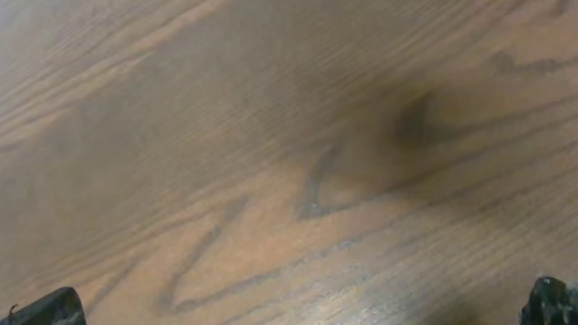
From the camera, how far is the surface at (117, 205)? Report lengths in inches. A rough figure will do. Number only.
15
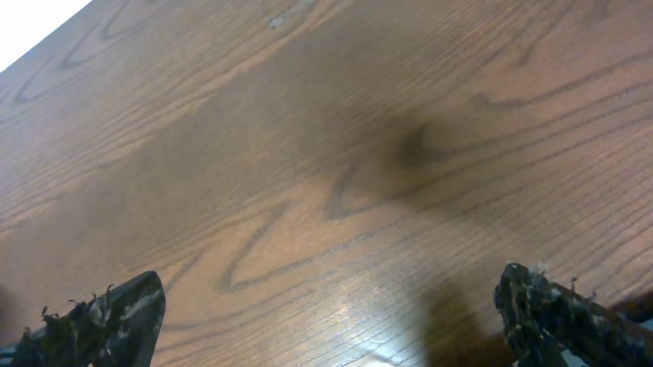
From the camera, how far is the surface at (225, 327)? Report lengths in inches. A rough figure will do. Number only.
13
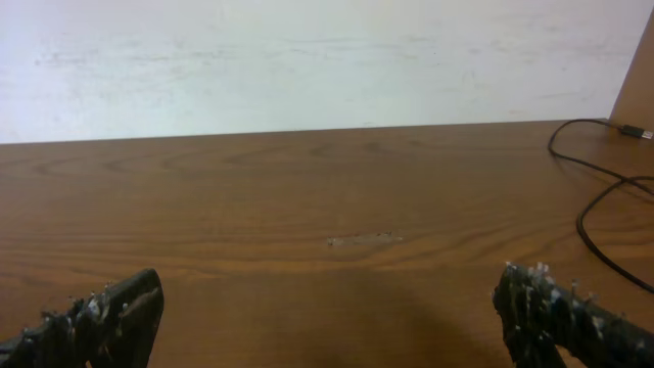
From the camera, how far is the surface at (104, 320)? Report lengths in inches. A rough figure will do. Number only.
3
